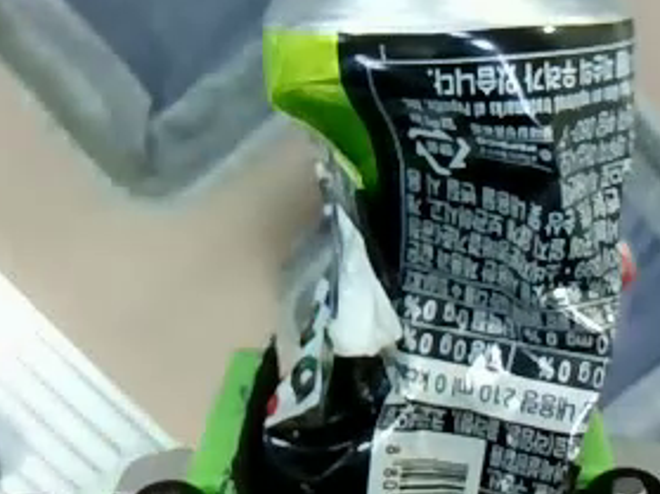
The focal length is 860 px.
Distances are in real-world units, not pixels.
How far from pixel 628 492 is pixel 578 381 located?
0.054 feet

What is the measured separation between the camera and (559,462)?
0.358 ft

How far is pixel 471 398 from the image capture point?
0.107 m

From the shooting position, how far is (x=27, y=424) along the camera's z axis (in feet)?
2.329

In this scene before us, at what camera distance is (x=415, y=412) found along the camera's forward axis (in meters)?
0.109

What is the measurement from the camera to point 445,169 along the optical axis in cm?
10.0

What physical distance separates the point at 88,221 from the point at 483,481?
437 millimetres

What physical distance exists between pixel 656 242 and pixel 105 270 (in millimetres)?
350

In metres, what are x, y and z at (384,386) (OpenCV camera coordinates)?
(0.007, 0.018, 0.113)

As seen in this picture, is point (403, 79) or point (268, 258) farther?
point (268, 258)

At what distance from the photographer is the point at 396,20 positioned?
3.77 inches

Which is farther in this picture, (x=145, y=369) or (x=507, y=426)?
(x=145, y=369)

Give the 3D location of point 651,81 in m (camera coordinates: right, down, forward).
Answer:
(0.201, -0.101, 0.509)

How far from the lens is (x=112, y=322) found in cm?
53.2

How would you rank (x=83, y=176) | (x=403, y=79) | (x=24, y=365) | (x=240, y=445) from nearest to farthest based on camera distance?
(x=403, y=79), (x=240, y=445), (x=83, y=176), (x=24, y=365)

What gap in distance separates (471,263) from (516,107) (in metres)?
0.020

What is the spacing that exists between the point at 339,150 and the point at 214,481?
0.154 ft

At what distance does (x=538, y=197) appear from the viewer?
100 mm

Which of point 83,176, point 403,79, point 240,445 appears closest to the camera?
point 403,79

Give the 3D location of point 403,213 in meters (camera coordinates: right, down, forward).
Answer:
(0.009, -0.004, 0.103)

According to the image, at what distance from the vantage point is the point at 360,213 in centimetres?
10.6

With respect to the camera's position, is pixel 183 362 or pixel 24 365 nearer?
pixel 183 362

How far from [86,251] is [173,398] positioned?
0.365 feet
